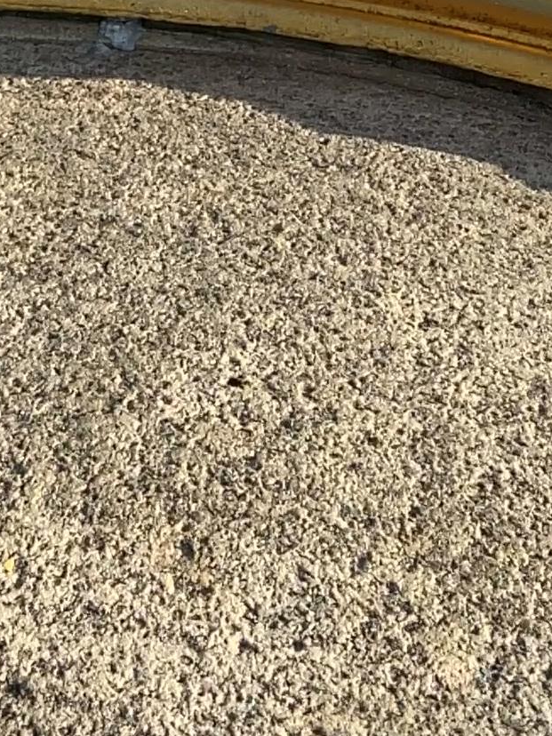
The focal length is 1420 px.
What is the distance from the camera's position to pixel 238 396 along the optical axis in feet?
2.02

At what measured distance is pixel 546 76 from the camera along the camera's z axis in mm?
830

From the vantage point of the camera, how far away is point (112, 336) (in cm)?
64

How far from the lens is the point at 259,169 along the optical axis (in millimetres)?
760

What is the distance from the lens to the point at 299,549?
1.81ft

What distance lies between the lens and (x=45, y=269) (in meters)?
0.67

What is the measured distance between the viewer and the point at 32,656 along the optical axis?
50 cm

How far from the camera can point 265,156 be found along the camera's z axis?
0.77m

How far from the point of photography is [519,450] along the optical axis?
61 cm
